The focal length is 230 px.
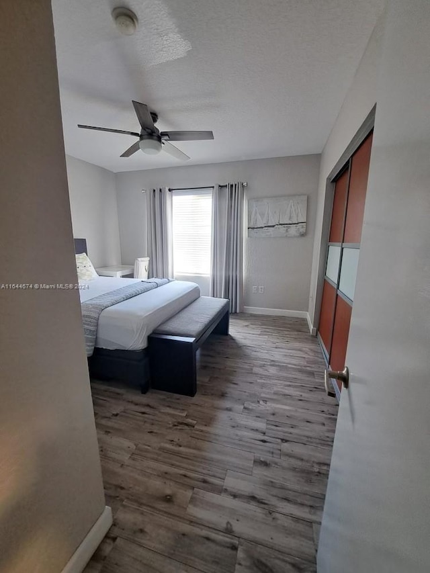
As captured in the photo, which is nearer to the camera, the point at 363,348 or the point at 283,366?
the point at 363,348

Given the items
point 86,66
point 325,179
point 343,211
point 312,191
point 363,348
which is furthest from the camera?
point 312,191

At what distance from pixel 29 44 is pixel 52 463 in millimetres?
1309

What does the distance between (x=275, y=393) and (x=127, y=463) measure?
48.9 inches

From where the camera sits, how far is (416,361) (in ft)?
1.21

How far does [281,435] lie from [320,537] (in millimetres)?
702

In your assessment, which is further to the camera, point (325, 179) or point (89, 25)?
point (325, 179)

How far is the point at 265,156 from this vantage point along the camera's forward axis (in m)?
3.53

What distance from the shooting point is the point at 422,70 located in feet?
1.30

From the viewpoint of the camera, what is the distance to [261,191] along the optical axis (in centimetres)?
374

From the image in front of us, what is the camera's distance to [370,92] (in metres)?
1.43

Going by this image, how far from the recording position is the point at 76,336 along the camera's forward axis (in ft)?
2.84

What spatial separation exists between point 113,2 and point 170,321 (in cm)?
216

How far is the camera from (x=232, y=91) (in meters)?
1.98

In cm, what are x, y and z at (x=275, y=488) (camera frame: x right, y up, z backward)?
(33, -112, -126)

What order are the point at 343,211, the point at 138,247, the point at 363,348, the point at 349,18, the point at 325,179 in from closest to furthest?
the point at 363,348
the point at 349,18
the point at 343,211
the point at 325,179
the point at 138,247

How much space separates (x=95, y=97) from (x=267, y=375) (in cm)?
310

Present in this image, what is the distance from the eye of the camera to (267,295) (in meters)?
4.02

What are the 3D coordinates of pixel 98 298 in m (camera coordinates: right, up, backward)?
(-1.17, -0.12, -2.27)

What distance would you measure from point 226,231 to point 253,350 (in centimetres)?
211

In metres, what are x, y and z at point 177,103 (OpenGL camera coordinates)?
(-0.37, 1.76, -2.18)

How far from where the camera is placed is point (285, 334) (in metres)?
3.23

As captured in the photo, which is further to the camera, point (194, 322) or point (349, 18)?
point (194, 322)
